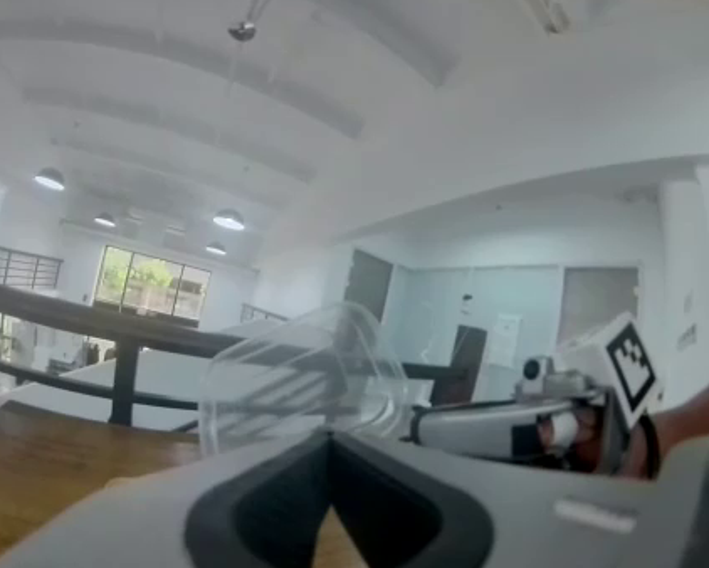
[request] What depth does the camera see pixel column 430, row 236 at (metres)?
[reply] 4.86
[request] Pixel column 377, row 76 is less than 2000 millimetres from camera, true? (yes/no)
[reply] no
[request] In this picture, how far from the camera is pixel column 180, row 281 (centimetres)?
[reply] 600
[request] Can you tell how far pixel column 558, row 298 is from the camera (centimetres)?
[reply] 294
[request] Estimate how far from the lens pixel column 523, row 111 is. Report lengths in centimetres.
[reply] 156
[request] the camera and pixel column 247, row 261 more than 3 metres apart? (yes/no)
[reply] yes
